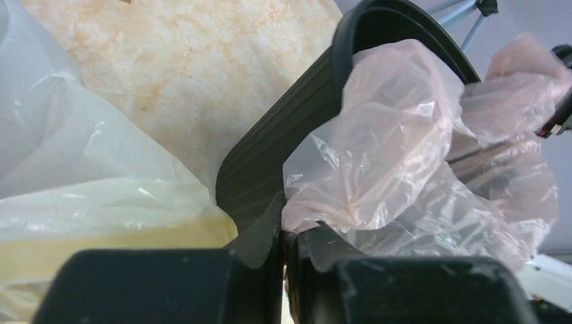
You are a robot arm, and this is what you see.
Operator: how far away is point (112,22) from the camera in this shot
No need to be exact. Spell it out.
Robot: Fifteen inches
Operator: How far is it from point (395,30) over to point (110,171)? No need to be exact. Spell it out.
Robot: Ten inches
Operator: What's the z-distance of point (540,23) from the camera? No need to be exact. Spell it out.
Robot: Twenty-two inches
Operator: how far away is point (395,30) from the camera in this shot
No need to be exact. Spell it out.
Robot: Eleven inches
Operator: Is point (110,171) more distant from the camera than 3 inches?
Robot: Yes
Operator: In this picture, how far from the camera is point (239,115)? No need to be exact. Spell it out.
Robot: Eighteen inches
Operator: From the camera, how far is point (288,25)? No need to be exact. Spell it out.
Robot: Twenty-three inches
